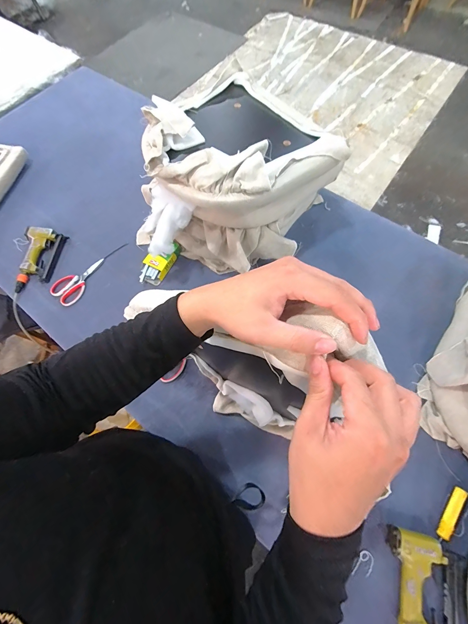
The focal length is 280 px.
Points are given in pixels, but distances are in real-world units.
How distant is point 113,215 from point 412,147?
7.559 ft

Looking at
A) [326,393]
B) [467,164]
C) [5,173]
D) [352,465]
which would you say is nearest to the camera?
[352,465]

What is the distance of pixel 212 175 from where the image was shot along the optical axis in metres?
0.648

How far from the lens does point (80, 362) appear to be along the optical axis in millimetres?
331

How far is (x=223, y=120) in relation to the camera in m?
0.819

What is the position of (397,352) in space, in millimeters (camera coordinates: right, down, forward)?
(472, 115, 803)

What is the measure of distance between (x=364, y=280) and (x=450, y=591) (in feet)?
2.428

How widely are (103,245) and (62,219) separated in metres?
0.257

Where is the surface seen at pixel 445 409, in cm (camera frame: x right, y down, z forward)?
(50.8, 23.5, 66.8)

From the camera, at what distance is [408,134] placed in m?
2.200

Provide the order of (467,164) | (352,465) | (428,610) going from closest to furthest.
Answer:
(352,465), (428,610), (467,164)

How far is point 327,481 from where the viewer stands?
8.24 inches

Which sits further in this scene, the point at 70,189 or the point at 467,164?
the point at 467,164

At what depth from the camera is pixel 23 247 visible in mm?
985

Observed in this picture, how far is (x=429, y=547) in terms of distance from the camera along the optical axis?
22.36 inches

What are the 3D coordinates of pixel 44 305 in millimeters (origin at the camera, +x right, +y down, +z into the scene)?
(-612, -22, 901)

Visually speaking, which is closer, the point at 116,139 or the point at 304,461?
the point at 304,461

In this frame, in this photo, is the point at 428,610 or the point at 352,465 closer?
the point at 352,465

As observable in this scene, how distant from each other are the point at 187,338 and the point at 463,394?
690 mm

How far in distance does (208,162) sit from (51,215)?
30.70 inches

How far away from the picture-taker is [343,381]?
23.2 centimetres

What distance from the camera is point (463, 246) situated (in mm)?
1803

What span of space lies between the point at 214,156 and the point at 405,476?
2.922 feet
